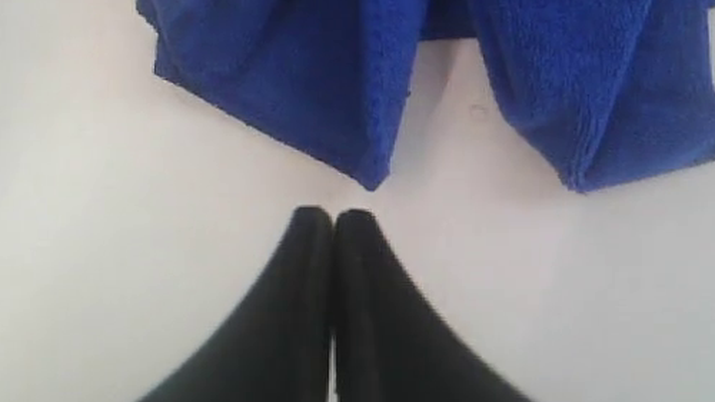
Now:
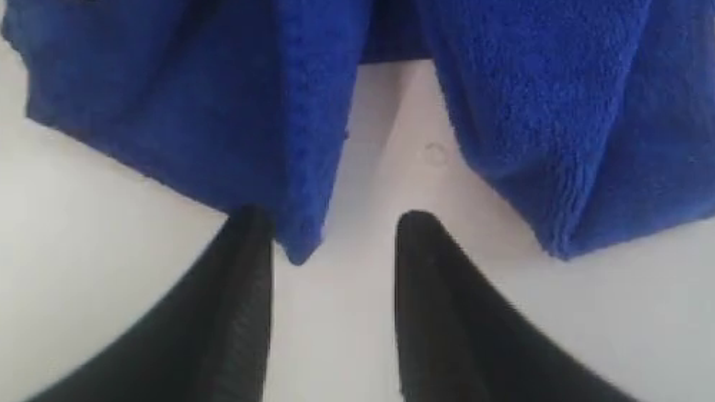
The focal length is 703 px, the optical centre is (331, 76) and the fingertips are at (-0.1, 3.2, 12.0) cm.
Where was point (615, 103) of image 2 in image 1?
[622, 70]
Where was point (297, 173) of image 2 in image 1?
[372, 118]
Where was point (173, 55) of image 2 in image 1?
[272, 28]
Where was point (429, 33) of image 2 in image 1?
[475, 15]
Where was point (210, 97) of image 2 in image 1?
[302, 61]
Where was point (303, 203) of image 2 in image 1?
[375, 143]
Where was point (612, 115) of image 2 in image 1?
[620, 79]
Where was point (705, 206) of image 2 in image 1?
[693, 153]
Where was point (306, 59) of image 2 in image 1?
[381, 31]
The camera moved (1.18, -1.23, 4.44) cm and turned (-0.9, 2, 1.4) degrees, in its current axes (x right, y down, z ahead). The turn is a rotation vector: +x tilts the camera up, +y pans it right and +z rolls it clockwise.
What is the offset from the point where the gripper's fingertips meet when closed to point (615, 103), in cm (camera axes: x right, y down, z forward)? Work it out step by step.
In image 1: (622, 70)
Lens distortion: small
With the camera's turn undone = (622, 70) rotated by (0.9, -2, -1.4) degrees = (593, 52)
Parallax in y = 52 - 103 = -51 px
Pixels from centre = 52 - 76 = -24 px
Depth = (focal length * move down - pixels from centre * move ahead) / parallax = (703 * (-1.23) - (-24) * 4.44) / (-51) = (-864.69 - (-106.56)) / (-51) = -758.13 / (-51) = 14.9 cm
Right of the camera = (x - centre x) * depth / focal length = (615 - 331) * 14.9 / 703 = 6.0 cm
Down from the camera = (y - centre y) * depth / focal length = (103 - 76) * 14.9 / 703 = 0.6 cm
From the fingertips = (right, down, depth) - fingertips = (6.0, 0.6, 14.9) - (-0.1, 3.2, 12.0) = (6.1, -2.6, 2.9) cm
Between the fingers? no
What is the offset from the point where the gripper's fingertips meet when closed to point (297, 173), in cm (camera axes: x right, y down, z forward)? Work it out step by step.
In image 1: (372, 118)
Lens distortion: small
With the camera's turn undone = (372, 118) rotated by (0.9, -2, -1.4) degrees = (348, 106)
Parallax in y = 106 - 173 = -67 px
Pixels from centre = 106 - 76 = 30 px
Depth = (focal length * move down - pixels from centre * move ahead) / parallax = (703 * (-1.23) - 30 * 4.44) / (-67) = (-864.69 - 133.2) / (-67) = -997.89 / (-67) = 14.9 cm
Right of the camera = (x - centre x) * depth / focal length = (297 - 331) * 14.9 / 703 = -0.7 cm
Down from the camera = (y - centre y) * depth / focal length = (173 - 76) * 14.9 / 703 = 2.1 cm
From the fingertips = (right, down, depth) - fingertips = (-0.7, 2.1, 14.9) - (-0.1, 3.2, 12.0) = (-0.6, -1.1, 2.9) cm
Between the fingers? no
